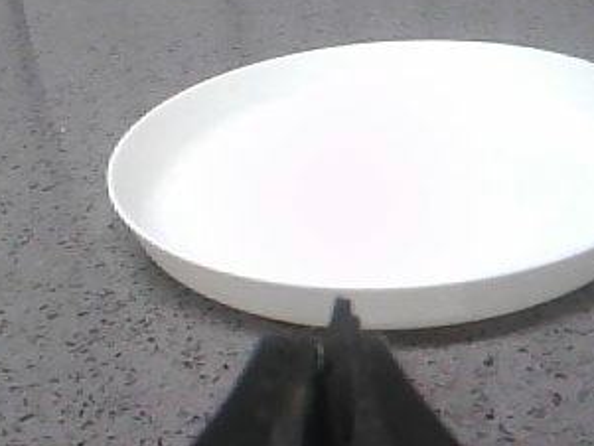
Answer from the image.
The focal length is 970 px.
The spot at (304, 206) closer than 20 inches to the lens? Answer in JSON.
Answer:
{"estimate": true}
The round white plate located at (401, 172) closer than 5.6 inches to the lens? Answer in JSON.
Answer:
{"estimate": false}
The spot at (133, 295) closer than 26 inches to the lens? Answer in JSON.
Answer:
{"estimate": true}
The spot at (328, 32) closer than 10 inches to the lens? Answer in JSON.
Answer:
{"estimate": false}
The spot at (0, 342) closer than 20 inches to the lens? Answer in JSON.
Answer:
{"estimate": true}
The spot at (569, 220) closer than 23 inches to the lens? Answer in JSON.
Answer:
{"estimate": true}
